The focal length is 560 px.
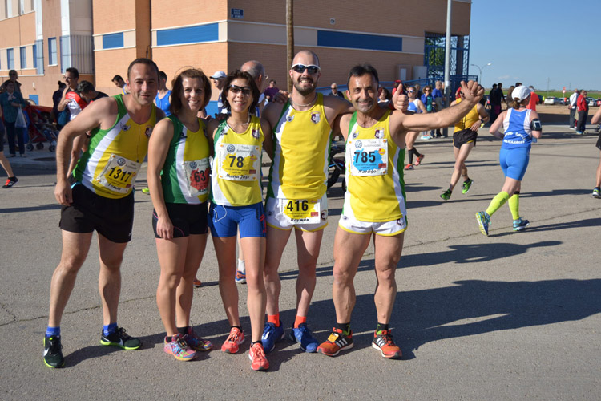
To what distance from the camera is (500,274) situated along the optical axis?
6.14m

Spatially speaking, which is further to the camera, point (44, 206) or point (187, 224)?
point (44, 206)

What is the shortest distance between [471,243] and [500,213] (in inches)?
85.0

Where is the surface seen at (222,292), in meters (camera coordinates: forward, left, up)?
(4.25, 0.59, -0.69)

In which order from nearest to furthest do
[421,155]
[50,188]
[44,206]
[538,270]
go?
[538,270] < [44,206] < [50,188] < [421,155]

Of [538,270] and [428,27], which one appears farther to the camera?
[428,27]

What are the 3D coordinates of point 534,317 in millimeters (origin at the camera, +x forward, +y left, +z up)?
(4953, -2054, -1025)

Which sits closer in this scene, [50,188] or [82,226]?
[82,226]

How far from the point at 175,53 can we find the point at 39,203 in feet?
63.3

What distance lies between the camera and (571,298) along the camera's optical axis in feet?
17.7

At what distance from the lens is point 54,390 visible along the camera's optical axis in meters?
3.63

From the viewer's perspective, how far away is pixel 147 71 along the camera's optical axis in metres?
3.98

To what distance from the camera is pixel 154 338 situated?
14.6ft

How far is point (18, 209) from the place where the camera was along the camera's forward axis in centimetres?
909

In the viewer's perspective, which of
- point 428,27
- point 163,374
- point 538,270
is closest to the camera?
point 163,374

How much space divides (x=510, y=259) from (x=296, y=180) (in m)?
3.67

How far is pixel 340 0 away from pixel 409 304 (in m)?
26.2

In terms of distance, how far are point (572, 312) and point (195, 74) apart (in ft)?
12.7

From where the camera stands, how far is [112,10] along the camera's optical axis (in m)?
30.7

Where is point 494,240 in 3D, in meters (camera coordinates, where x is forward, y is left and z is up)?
(7.62, -2.62, -0.54)

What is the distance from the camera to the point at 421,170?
13969 mm

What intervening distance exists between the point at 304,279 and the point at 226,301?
63 centimetres

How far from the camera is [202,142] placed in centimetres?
405
